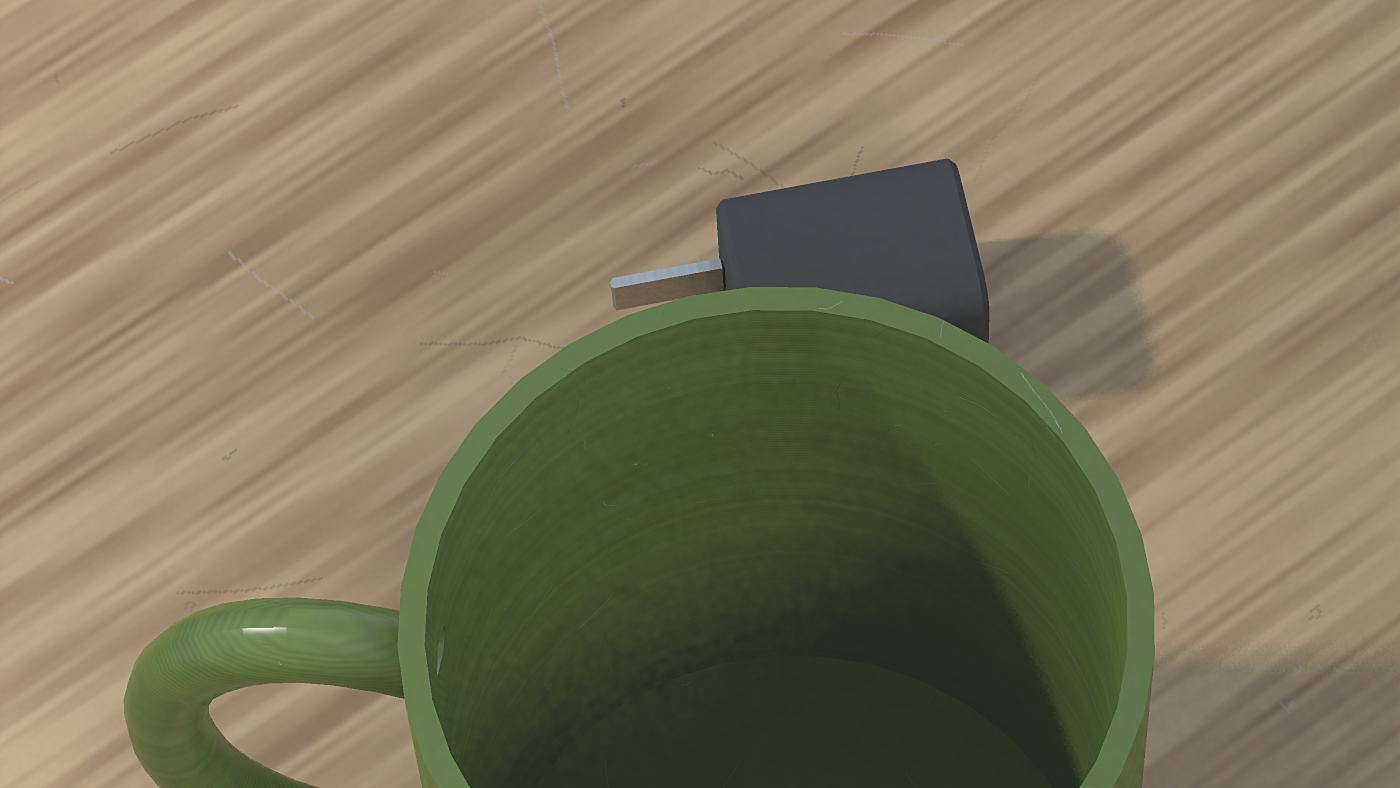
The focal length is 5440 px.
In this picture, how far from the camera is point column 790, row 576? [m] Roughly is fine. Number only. 0.68
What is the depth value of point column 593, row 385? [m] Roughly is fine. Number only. 0.62
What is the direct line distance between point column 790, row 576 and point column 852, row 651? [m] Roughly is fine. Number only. 0.02
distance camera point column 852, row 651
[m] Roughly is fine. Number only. 0.70
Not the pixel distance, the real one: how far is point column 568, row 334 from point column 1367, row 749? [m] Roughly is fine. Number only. 0.12
